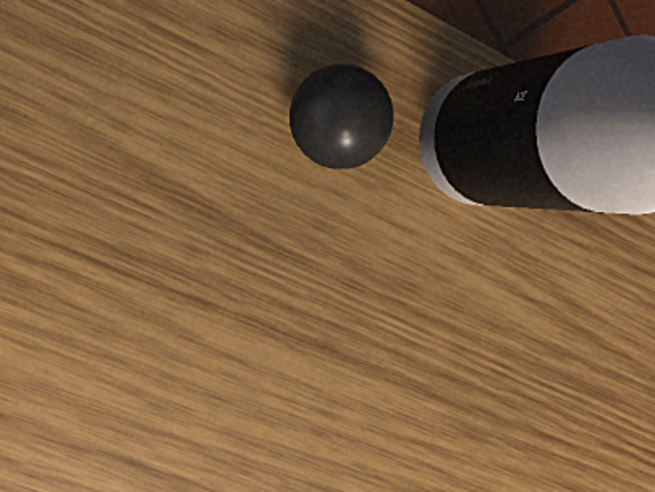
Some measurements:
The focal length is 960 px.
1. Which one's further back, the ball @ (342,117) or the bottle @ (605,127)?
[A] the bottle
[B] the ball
B
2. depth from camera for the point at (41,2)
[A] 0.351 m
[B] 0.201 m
A
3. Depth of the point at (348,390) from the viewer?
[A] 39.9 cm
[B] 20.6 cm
A
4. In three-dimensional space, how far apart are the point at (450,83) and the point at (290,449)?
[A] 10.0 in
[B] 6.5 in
B
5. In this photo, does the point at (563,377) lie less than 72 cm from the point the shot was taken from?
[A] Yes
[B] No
A
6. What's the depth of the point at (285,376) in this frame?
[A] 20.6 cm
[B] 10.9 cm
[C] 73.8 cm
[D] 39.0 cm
D
